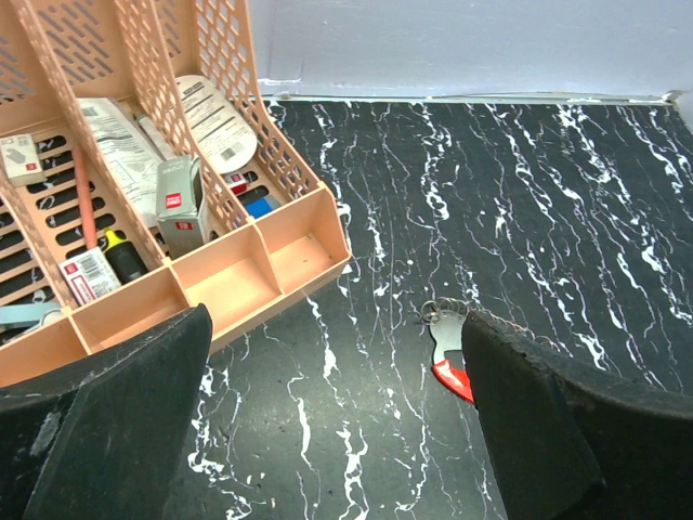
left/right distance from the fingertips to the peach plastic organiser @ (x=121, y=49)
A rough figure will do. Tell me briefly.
23 cm to the left or so.
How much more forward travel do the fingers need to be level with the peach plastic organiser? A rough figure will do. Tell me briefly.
Roughly 37 cm.
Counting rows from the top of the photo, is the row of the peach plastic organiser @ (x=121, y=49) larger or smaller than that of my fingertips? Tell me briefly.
The row number is smaller for the peach plastic organiser @ (x=121, y=49).
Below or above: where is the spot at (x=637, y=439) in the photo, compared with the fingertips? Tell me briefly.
The spot at (x=637, y=439) appears below the fingertips in the photo.
